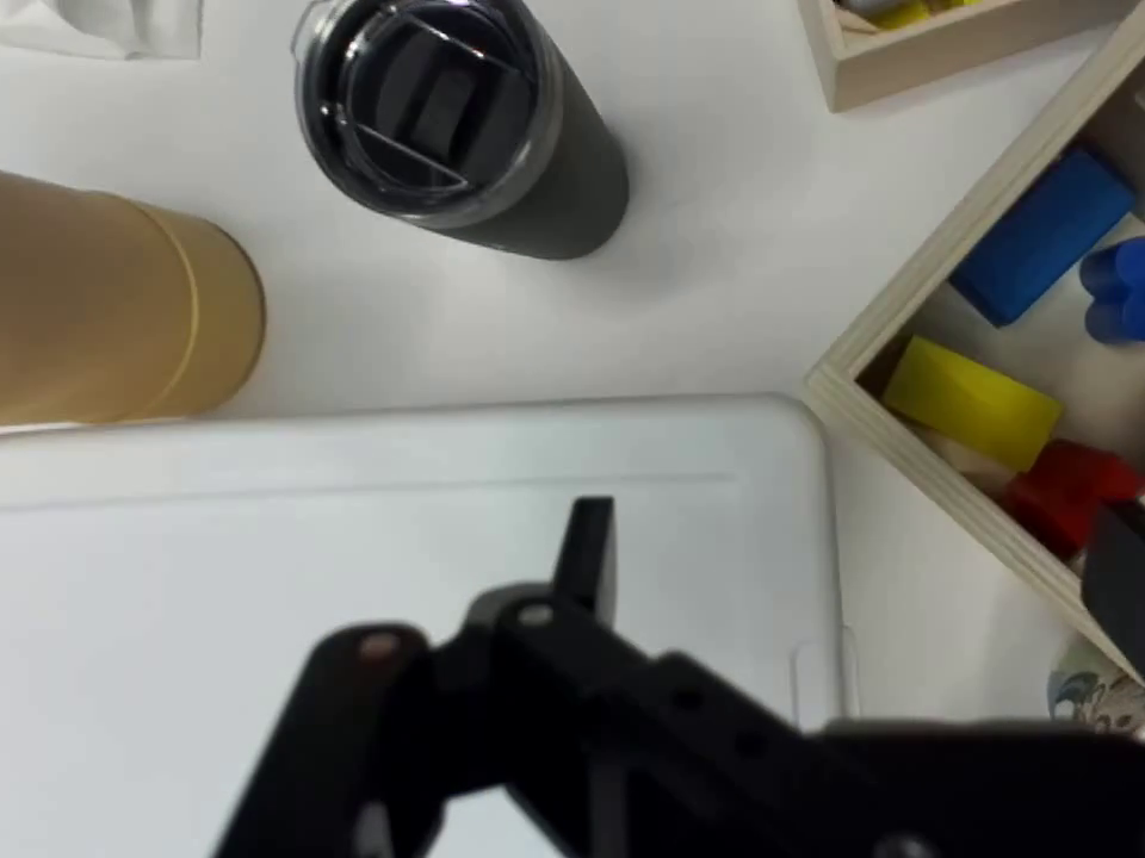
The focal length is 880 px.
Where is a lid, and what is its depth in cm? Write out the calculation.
Location: (425, 73)
Edge pixels: (298, 113), (559, 113)
Size in the image = 559 - 298 = 261 px
Actual size ≈ 7.2 cm
Distance = focal length · actual size / size in the image = 880 · 7.2 / 261 = 24.3 cm
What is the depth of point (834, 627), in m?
0.25
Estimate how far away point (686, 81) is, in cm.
36.4
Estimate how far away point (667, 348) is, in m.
0.37
